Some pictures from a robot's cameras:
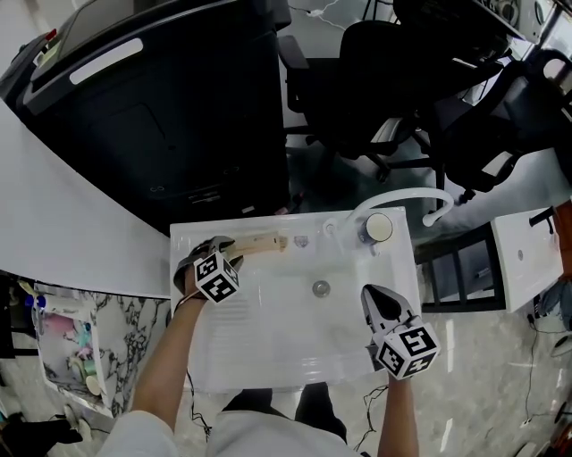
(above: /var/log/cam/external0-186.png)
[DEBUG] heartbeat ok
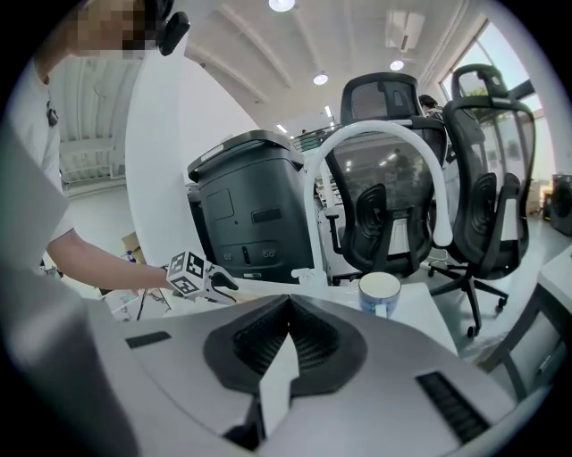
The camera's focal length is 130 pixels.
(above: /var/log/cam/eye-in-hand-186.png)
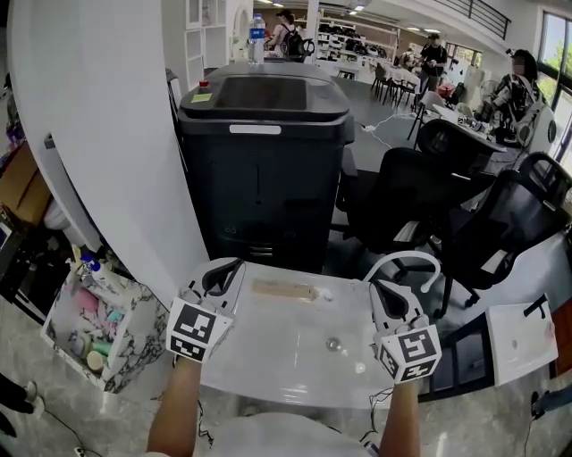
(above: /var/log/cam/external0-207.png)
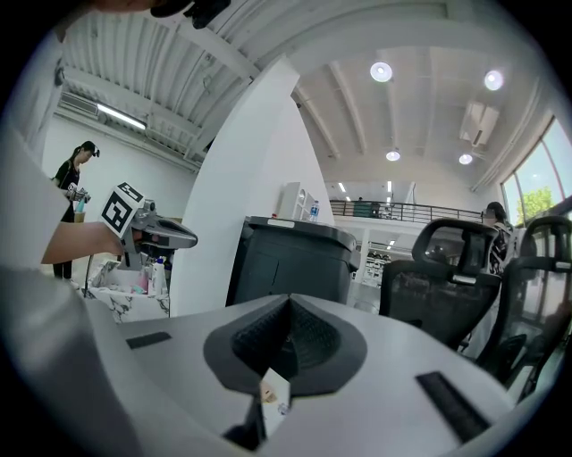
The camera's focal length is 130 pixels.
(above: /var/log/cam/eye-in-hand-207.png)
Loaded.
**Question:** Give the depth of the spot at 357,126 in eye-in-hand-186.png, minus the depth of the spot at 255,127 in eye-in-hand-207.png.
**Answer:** -486 millimeters

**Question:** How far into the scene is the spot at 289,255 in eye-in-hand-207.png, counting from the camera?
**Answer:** ~560 millimeters

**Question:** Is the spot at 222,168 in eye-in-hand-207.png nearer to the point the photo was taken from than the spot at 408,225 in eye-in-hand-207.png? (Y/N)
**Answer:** Y

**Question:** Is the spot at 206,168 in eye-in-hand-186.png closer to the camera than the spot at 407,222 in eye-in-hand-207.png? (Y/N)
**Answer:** Y

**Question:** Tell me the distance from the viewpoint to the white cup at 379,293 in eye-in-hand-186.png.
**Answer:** ~192 millimeters

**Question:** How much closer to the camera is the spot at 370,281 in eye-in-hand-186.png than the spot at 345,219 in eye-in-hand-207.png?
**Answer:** 5578 millimeters

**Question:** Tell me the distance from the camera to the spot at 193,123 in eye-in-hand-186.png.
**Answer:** ~1310 millimeters

